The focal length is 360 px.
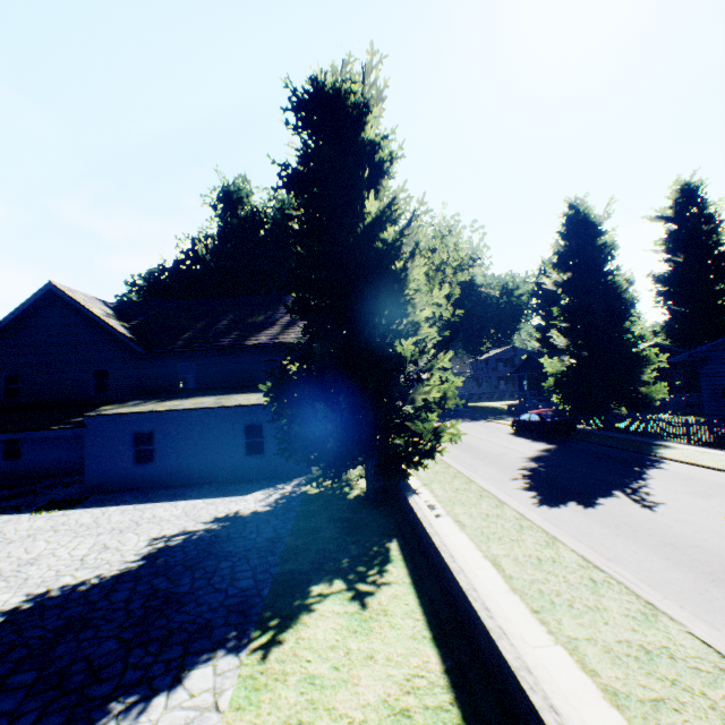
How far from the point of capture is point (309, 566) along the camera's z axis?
805 cm

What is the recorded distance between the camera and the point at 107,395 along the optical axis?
21.5 meters

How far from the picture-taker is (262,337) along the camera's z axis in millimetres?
22672

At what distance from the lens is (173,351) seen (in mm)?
21609

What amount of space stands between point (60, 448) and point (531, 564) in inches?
993

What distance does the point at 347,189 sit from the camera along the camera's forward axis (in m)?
11.8

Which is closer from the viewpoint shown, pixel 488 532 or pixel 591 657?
pixel 591 657

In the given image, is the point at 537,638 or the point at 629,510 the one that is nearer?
the point at 537,638

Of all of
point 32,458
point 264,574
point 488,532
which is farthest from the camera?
point 32,458

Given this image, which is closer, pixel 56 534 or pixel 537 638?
pixel 537 638

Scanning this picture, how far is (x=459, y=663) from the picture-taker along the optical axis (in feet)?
16.3

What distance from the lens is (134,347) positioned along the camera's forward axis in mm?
21453

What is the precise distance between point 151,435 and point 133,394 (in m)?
6.09

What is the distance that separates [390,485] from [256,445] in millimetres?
7077

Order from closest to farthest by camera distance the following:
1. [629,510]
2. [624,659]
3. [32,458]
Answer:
[624,659], [629,510], [32,458]

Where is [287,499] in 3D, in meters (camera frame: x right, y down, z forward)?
(-2.76, 5.00, 13.28)

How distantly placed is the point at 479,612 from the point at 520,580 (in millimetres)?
2479

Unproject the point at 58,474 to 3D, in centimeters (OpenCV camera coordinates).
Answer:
(-1767, 648, 2106)

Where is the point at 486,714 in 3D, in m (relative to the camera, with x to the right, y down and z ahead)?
(1.42, 4.03, 4.16)

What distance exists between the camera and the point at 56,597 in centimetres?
744

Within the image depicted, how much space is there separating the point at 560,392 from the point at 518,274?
28777 millimetres

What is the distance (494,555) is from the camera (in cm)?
781

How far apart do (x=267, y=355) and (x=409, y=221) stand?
1286 centimetres
